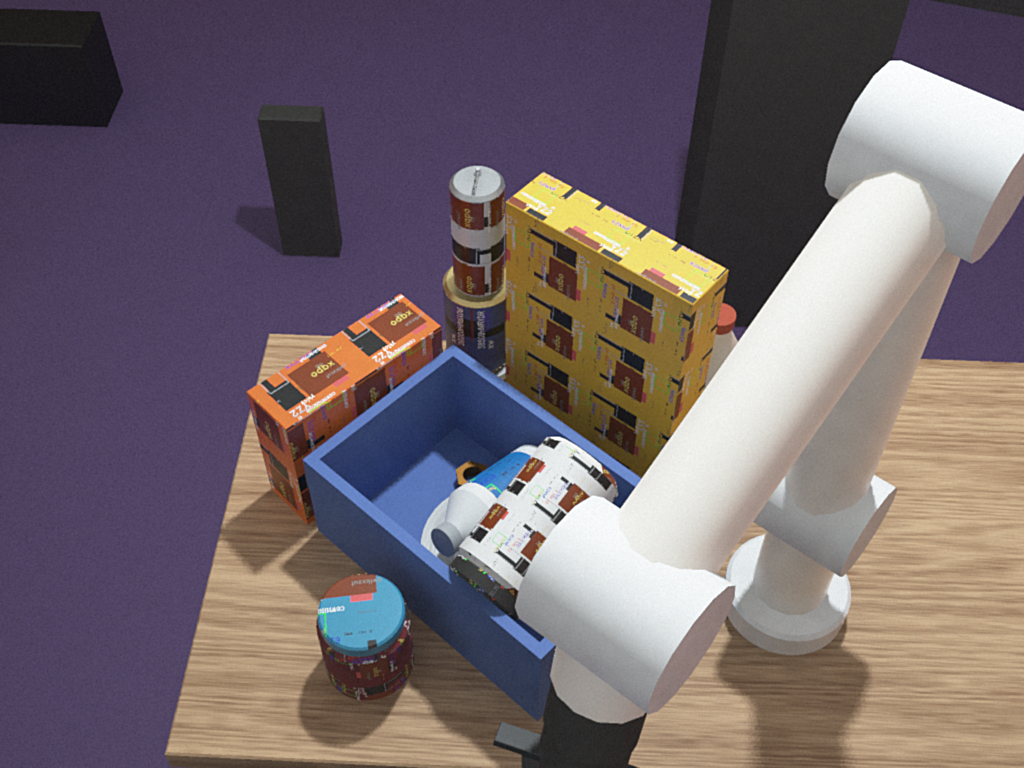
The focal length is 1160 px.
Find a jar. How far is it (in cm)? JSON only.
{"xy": [365, 637], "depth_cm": 99.8}
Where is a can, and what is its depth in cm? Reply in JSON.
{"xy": [478, 231], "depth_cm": 112.2}
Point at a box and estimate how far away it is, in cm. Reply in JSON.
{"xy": [605, 320], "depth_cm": 108.1}
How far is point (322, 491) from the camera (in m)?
1.104
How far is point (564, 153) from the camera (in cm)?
292.3
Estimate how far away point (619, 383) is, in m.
1.127
